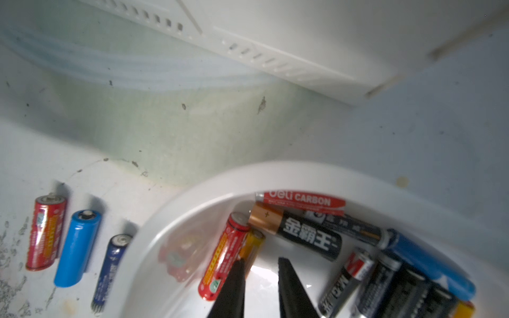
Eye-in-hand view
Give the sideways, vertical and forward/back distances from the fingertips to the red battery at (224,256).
Shift 0.017 m to the left, 0.003 m up and 0.003 m forward.

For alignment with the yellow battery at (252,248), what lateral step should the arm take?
Roughly 0.002 m to the left.

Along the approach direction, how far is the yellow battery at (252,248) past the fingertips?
Estimated 0.007 m.

